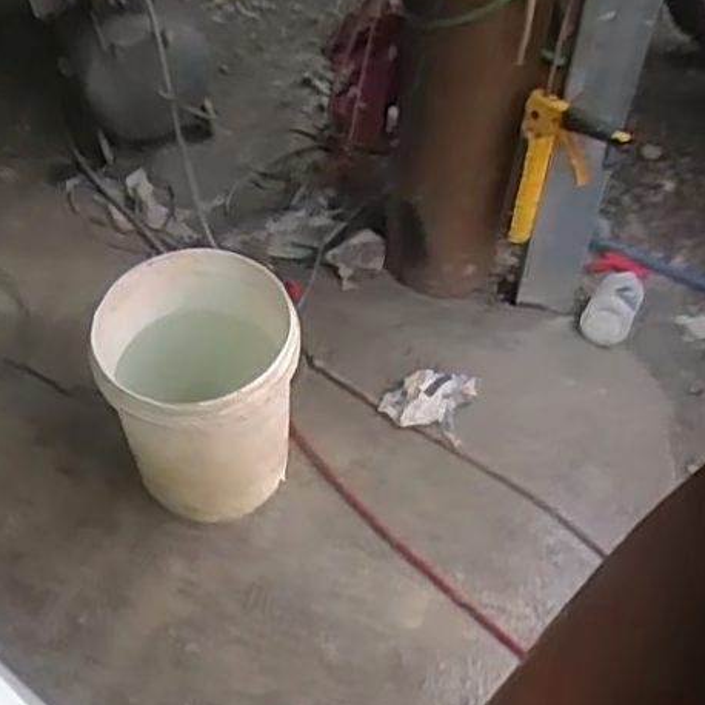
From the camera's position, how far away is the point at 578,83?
149.6 cm

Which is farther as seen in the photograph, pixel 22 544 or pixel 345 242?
pixel 345 242

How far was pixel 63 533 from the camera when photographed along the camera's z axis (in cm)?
155.2

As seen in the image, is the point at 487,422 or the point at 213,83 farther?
the point at 213,83

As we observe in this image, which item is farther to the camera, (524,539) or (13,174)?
(13,174)

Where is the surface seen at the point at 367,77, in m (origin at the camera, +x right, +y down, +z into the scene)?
(0.020, -0.481, 1.665)

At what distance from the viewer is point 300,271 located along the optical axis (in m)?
1.949

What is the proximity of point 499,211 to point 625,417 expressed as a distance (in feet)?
1.460

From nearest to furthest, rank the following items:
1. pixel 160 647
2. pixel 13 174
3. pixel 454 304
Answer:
pixel 160 647, pixel 454 304, pixel 13 174

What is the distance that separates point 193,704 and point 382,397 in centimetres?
65.9

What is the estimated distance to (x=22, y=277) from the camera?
6.292ft

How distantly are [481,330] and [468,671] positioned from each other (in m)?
0.689

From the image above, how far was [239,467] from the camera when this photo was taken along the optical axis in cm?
144.5

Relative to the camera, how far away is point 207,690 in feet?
4.602

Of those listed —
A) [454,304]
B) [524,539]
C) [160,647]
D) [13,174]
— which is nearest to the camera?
[160,647]

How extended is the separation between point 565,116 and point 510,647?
82.8 cm

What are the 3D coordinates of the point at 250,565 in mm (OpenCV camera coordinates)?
(-172, 356, 1541)

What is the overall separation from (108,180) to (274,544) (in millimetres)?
1026

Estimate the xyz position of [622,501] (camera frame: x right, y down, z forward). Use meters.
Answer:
(0.449, 0.253, 1.667)

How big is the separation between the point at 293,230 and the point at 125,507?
0.739 meters

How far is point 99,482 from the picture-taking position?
1619 millimetres

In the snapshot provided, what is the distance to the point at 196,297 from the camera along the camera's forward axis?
4.920ft

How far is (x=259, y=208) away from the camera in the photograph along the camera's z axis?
2.140 meters
